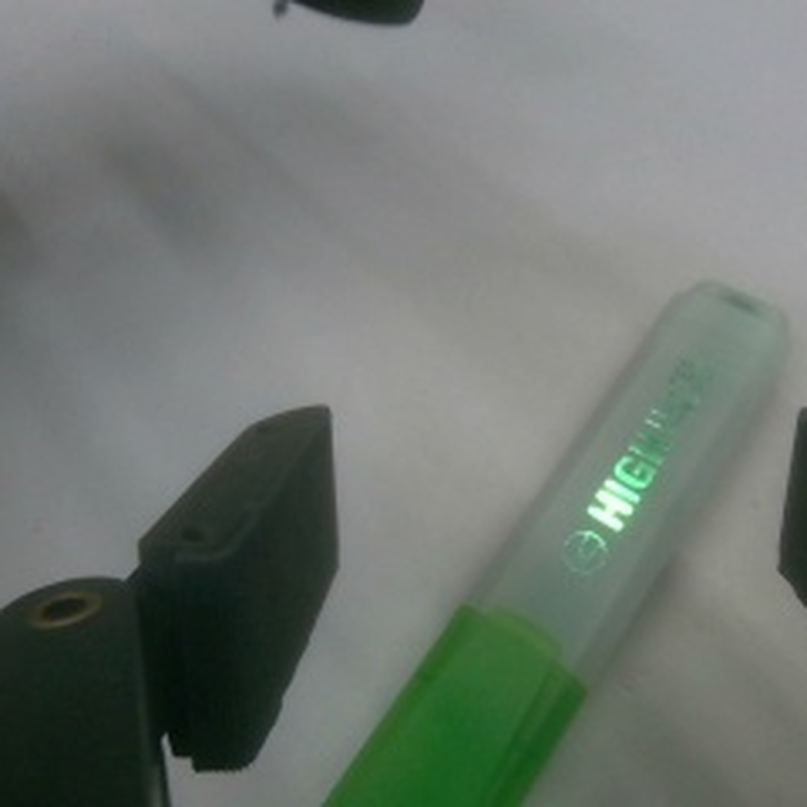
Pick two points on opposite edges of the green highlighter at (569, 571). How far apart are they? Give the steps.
Physical size ≈ 2.4 cm
Edge pixels: (513, 532), (635, 617)
Size in the image = √((635 - 513)² + (617 - 532)²) = 149 px
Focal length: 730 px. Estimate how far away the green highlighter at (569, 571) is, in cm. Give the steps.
Depth = focal length × physical size / size in the image = 730 × 2.4 / 149 = 11.8 cm
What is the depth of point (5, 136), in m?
0.207
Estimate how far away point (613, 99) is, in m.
0.197
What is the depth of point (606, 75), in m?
0.203
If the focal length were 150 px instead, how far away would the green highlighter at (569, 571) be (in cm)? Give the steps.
Depth = focal length × physical size / size in the image = 150 × 2.4 / 149 = 2.4 cm
